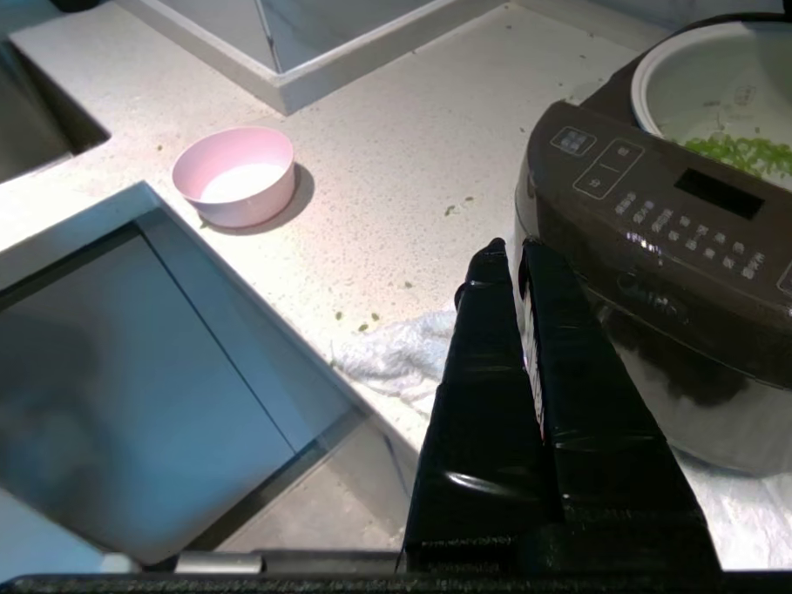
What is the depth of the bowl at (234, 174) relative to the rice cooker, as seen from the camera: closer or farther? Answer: farther
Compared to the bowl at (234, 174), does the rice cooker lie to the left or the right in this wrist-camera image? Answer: right
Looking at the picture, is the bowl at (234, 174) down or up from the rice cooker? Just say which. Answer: up
